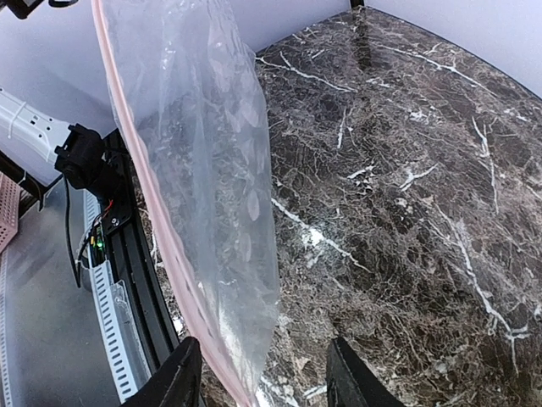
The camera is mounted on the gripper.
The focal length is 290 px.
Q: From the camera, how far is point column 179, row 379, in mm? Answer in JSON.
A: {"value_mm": 68}
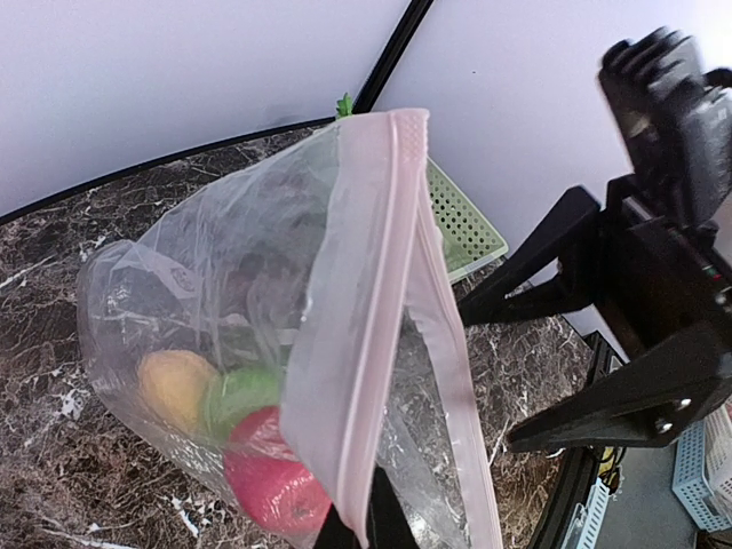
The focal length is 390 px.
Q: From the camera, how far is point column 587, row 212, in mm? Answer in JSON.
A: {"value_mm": 146}
